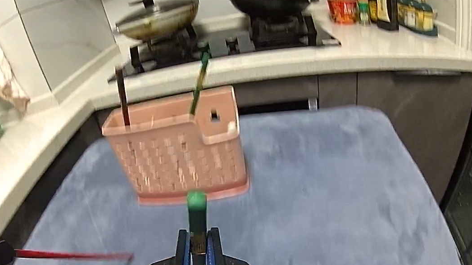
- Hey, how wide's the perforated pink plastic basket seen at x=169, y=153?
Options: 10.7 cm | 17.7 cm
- 17.7 cm
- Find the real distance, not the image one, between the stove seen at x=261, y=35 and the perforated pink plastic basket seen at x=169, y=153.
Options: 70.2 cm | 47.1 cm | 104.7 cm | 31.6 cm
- 70.2 cm
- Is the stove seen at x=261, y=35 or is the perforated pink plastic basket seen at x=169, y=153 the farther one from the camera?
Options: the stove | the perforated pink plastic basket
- the stove
